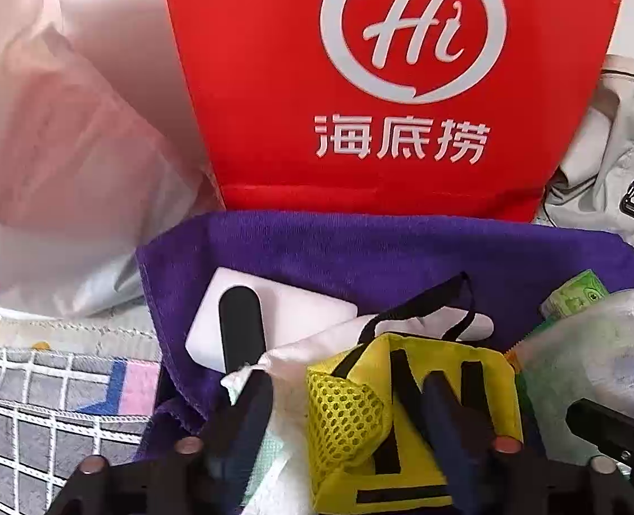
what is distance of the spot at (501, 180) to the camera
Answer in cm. Roughly 19.3 cm from the viewpoint.
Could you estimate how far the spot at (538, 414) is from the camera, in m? It's 0.153 m away.
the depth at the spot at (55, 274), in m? Roughly 0.159 m from the viewpoint.
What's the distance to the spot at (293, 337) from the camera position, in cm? Looks like 16.2 cm.
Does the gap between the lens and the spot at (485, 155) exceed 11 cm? yep
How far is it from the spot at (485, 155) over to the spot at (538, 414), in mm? They're about 154 mm apart.
